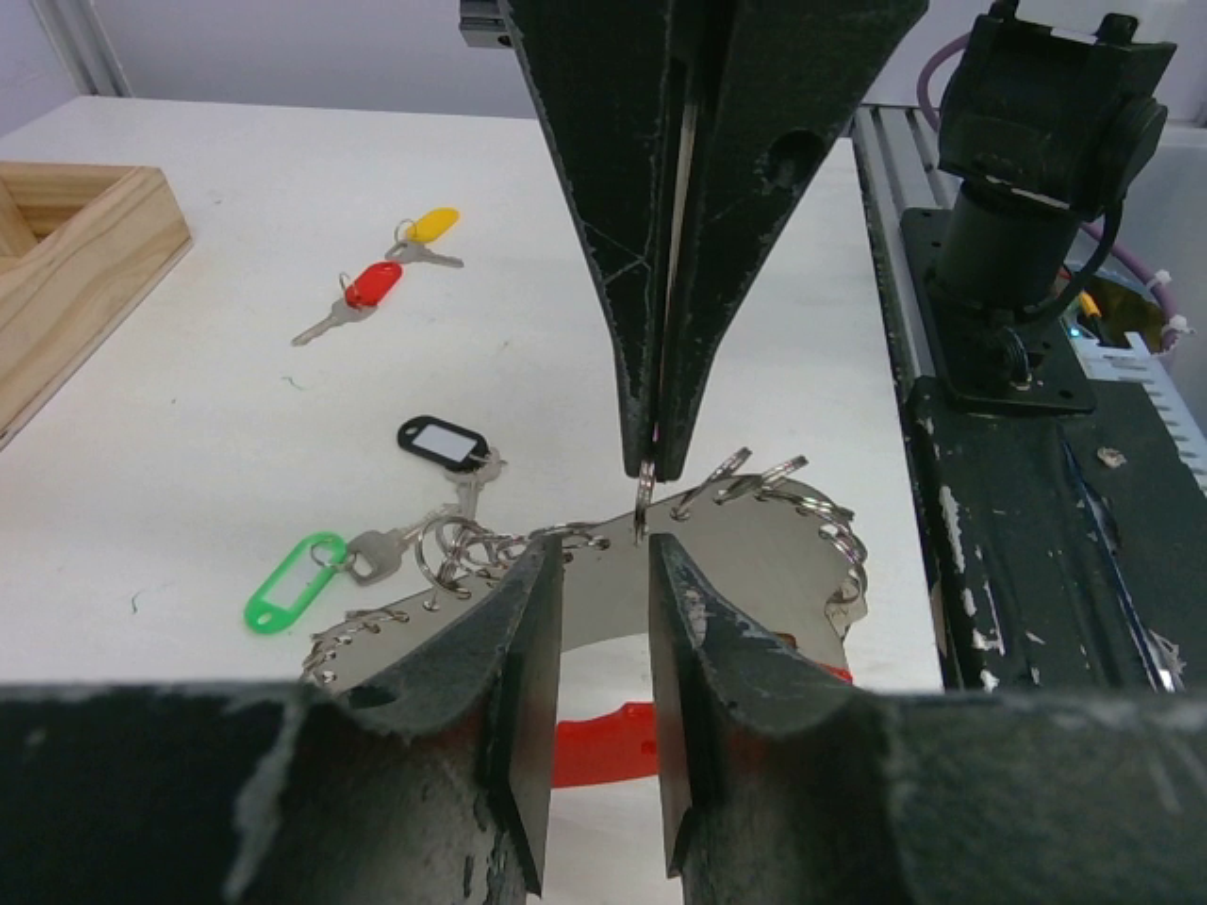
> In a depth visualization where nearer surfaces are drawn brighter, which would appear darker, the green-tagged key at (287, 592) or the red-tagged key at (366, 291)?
the red-tagged key
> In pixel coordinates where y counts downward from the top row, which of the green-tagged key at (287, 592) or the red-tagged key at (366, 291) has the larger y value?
the green-tagged key
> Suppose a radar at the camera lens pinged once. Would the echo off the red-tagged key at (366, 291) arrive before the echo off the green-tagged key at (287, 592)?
no
